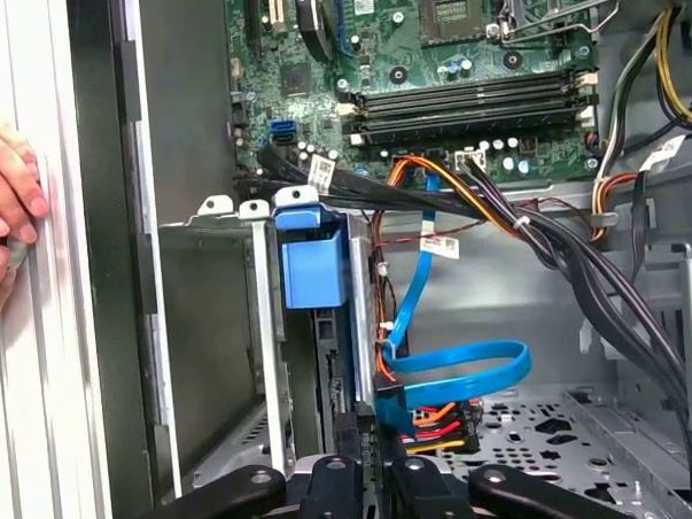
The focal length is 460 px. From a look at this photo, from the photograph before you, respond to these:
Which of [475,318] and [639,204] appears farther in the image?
[475,318]

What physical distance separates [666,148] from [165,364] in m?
0.252

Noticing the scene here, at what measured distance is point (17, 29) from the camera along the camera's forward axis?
37.3 centimetres

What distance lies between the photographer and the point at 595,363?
0.314 metres

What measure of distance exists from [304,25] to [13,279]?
31.4 cm

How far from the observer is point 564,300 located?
317mm

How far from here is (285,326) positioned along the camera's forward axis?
0.187 meters

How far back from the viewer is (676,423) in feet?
0.790

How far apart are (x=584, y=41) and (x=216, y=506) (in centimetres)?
33.2

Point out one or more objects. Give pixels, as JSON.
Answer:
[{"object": "blue data cable", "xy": [476, 384]}]

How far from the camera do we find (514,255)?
0.322m

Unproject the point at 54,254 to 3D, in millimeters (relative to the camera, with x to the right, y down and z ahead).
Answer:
(-244, -4, 374)

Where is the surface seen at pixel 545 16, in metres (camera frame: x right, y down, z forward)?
(0.126, -0.153, 0.287)

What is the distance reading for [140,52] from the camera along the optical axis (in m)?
0.176

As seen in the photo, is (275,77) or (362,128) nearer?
(362,128)

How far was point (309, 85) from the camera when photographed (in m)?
0.320

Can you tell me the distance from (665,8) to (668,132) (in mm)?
74

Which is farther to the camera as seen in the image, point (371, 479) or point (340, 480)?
point (371, 479)
